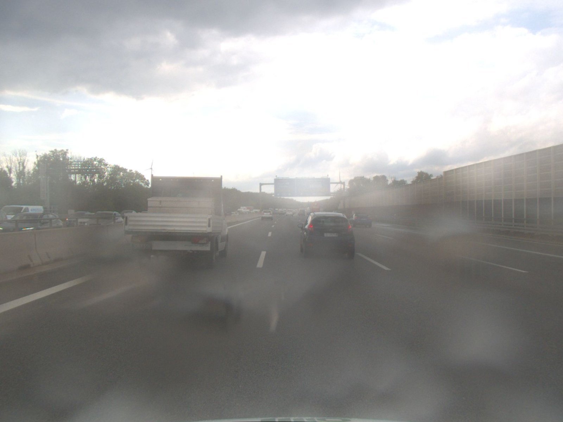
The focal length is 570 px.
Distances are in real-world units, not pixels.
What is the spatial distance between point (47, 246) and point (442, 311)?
403 inches

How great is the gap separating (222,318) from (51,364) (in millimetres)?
2894

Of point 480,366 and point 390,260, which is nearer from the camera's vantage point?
point 480,366

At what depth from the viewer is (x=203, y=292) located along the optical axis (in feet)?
34.7

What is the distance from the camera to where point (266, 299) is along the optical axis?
9905 mm

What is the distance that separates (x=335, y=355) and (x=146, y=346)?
2.12 metres

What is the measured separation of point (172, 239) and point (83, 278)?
225 cm

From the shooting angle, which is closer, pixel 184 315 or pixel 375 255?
pixel 184 315

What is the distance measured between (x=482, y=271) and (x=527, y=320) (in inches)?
281

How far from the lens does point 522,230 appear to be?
3685cm

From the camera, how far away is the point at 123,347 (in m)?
6.31

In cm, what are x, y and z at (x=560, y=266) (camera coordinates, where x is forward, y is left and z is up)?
(1716, -836, -159)

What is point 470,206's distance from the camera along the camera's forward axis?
5145cm

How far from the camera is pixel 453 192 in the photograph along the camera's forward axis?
5644 centimetres

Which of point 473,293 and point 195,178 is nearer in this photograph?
point 473,293

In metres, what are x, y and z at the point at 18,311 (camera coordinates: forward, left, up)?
(8.41, 3.90, -1.43)

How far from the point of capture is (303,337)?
6999 mm

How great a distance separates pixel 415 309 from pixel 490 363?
3.09m

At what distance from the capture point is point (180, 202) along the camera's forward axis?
13770 mm

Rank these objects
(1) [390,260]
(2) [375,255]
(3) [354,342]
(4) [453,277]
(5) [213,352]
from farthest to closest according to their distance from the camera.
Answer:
1. (2) [375,255]
2. (1) [390,260]
3. (4) [453,277]
4. (3) [354,342]
5. (5) [213,352]

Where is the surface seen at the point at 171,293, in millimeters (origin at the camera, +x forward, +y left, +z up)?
(10378, 2008, -1431)

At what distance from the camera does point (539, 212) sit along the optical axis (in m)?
37.5

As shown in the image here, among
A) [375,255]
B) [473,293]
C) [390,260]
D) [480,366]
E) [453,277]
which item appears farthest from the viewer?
[375,255]
